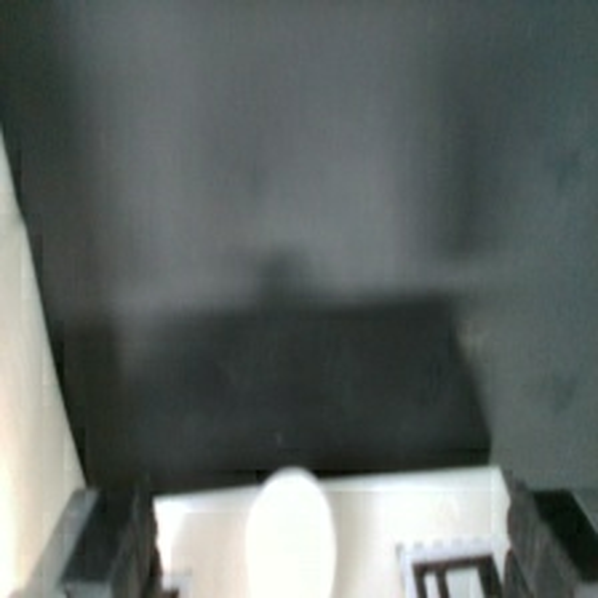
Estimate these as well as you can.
Compute the depth of the spot at pixel (500, 439) in camera coordinates. In cm, please.
Answer:
11.7 centimetres
Roughly how much farther back than the spot at pixel (572, 521) is the spot at pixel (519, 372) (cm)?
Answer:
3.6 centimetres
Estimate the distance between the camera and the spot at pixel (481, 361). In cm, please.
Answer:
10.9 centimetres
does the spot at pixel (415, 463) sit further than 20 centimetres away from the lens
Answer:
no
What's the camera's distance to the spot at pixel (372, 177) (cm)?
Answer:
9.2 centimetres
distance camera the spot at pixel (492, 206)
In cm, please.
Answer:
9.6 centimetres
I'd like to know the distance between the spot at pixel (481, 361) and the spot at pixel (415, 463). In cm, please.
Answer:
2.5 centimetres
